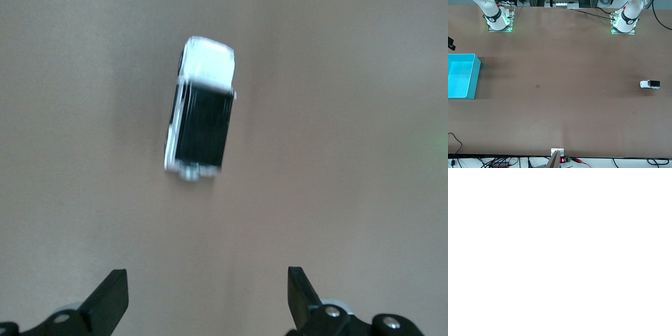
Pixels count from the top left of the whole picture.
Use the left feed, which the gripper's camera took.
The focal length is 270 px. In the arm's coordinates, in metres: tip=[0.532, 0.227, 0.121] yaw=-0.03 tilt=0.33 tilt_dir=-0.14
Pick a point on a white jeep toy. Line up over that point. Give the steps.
White jeep toy: pixel (202, 115)
Going straight down, the gripper lands at: (177, 217)
Error right in the image ≈ 0.018 m
Error up in the image ≈ 0.101 m
Image right, in the arm's axes = (cos(yaw), sin(yaw)) = (cos(-0.03), sin(-0.03)) = (1.000, -0.030)
Image up, in the arm's axes = (-sin(yaw), cos(yaw)) = (0.030, 1.000)
Move = error right × image right + error up × image up = 0.018 × (1.000, -0.030) + 0.101 × (0.030, 1.000) = (0.021, 0.100) m
Target = tip + move = (0.532, 0.227) + (0.021, 0.100) = (0.553, 0.327) m
Length of the move = √(0.021² + 0.100²) = 0.102 m
Lined up to begin with (within 0.02 m)? 0.102 ≥ 0.02, so no
